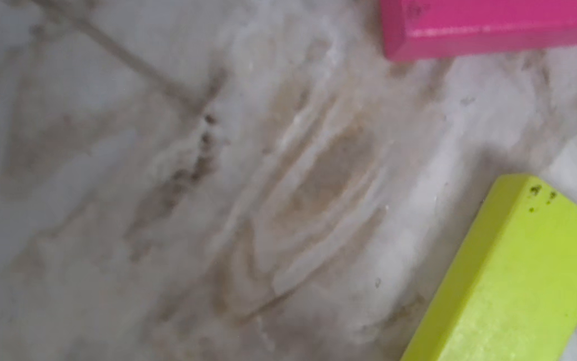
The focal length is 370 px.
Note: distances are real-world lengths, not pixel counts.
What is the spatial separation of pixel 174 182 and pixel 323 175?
1.22 inches

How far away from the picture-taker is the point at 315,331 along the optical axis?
8.7 cm

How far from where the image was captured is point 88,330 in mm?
88

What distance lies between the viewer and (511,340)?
0.235 ft

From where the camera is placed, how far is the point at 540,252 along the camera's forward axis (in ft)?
0.234

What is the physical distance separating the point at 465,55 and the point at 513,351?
0.065 meters

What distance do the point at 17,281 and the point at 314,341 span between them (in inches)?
2.39

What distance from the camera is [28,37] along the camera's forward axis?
0.087 m

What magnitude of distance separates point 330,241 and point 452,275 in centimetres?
3.0

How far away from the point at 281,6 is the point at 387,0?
0.022m

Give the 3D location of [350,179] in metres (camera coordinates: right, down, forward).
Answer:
(0.015, 0.000, 0.086)

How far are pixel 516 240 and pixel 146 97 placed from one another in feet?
0.266

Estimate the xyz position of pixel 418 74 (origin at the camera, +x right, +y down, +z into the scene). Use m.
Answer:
(0.030, -0.022, 0.086)

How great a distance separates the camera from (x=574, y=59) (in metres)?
0.085

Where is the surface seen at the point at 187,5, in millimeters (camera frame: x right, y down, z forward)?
(-18, -31, 86)

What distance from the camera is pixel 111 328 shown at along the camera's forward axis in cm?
8.8

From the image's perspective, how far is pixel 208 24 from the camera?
8.6 cm

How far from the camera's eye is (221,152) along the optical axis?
0.087 m
